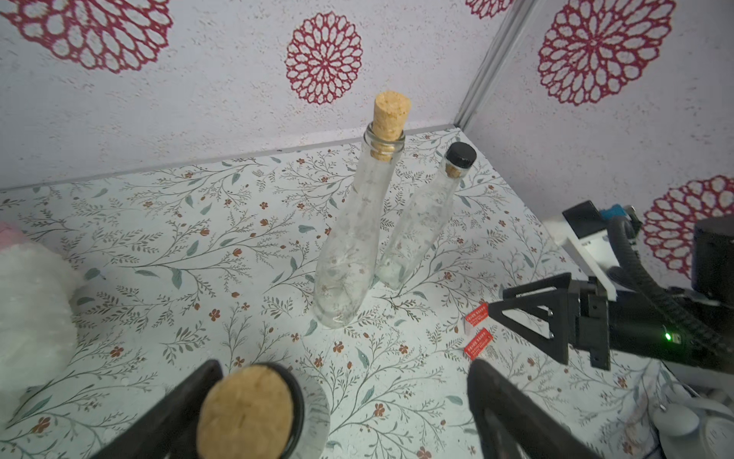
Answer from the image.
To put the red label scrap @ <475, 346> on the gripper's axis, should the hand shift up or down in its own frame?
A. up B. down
B.
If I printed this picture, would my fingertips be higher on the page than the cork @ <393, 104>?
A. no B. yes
A.
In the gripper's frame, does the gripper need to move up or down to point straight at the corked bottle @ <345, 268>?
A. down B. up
A.
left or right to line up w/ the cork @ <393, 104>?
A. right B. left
A.
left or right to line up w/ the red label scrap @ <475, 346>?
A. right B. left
A.
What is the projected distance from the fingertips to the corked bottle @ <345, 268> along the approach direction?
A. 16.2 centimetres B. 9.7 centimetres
A.
